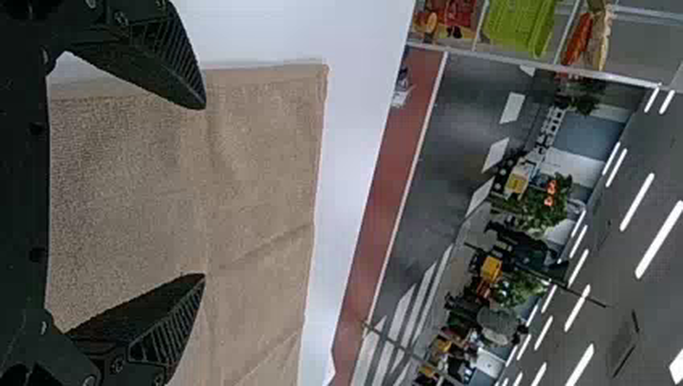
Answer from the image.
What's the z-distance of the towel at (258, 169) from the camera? 34.4 cm.
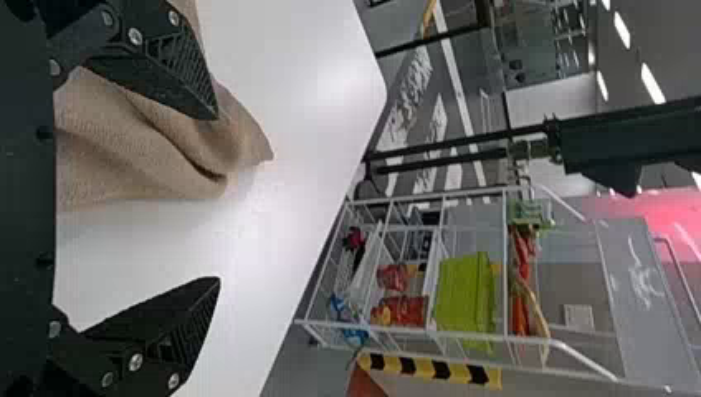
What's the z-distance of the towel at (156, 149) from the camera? 30.4 cm.
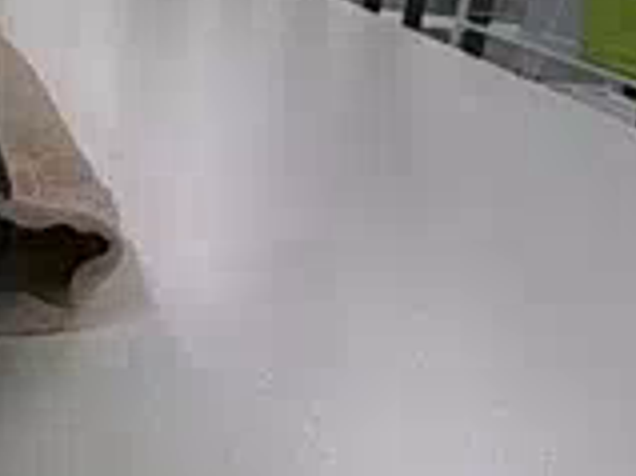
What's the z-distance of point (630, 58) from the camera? 169.5 cm.
